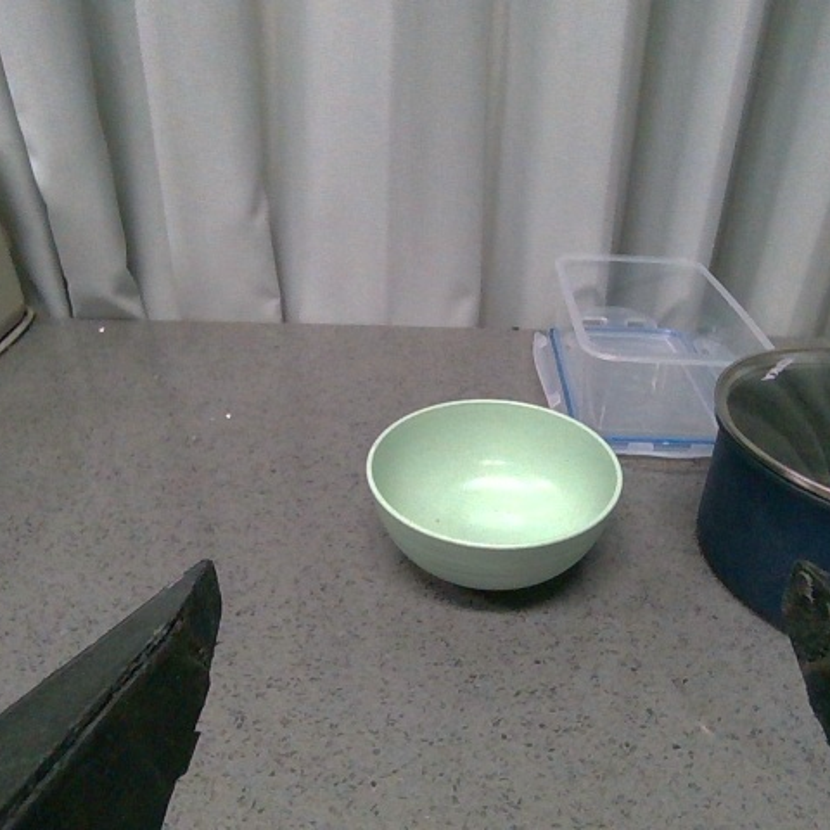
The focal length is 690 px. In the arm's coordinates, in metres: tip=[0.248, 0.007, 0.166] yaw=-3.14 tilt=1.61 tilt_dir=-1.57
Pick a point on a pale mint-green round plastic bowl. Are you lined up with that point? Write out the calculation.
Pale mint-green round plastic bowl: at (493, 491)
Spot straight below the gripper: below the picture
Error right in the picture ≈ 0.026 m
Error up in the picture ≈ 0.287 m
Picture right, in the arm's axes = (cos(yaw), sin(yaw)) = (cos(-3.14), sin(-3.14)) = (-1.000, -0.002)
Picture up, in the arm's axes = (-sin(yaw), cos(yaw)) = (0.002, -1.000)
Move = error right × picture right + error up × picture up = 0.026 × (-1.000, -0.002) + 0.287 × (0.002, -1.000) = (-0.025, -0.287) m
Goal = tip + move = (0.248, 0.007) + (-0.025, -0.287) = (0.223, -0.280) m
Length of the move = √((-0.025)² + (-0.287)²) = 0.288 m
Lined up (within 0.02 m)? 0.288 ≥ 0.02, so no
